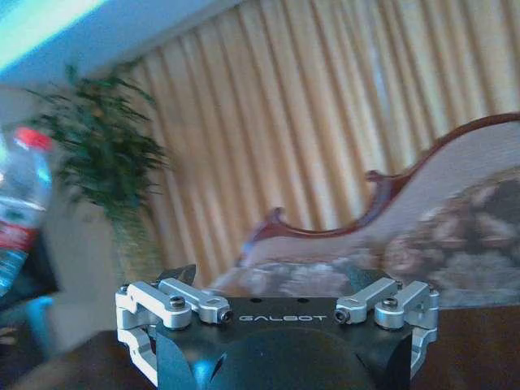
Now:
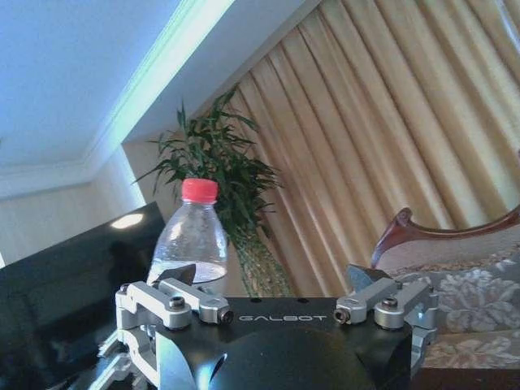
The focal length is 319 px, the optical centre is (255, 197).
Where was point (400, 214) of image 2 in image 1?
[274, 213]
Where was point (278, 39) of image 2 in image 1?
[193, 24]
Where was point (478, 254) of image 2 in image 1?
[328, 252]
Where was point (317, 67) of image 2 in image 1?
[225, 63]
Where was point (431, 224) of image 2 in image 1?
[297, 224]
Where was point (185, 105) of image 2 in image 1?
[79, 61]
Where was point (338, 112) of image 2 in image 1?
[237, 110]
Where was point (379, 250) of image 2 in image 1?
[252, 242]
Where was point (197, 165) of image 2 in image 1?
[83, 129]
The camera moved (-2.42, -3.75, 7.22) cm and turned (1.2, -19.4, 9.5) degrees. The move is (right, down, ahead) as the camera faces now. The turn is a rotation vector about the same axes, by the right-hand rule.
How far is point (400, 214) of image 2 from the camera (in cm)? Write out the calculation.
In image 1: (274, 213)
Lens distortion: small
With the camera's turn undone = (274, 213) rotated by (-1.2, 19.4, -9.5) degrees = (392, 208)
Disparity in x = 392 - 400 = -8 px, too small to triangulate
Depth by eye: about 162.7 cm
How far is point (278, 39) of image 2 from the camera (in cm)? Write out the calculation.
In image 1: (193, 24)
Lens distortion: small
With the camera's turn undone = (193, 24) rotated by (-1.2, 19.4, -9.5) degrees = (275, 40)
Disparity in x = 275 - 278 = -3 px, too small to triangulate
Depth by eye: about 237.0 cm
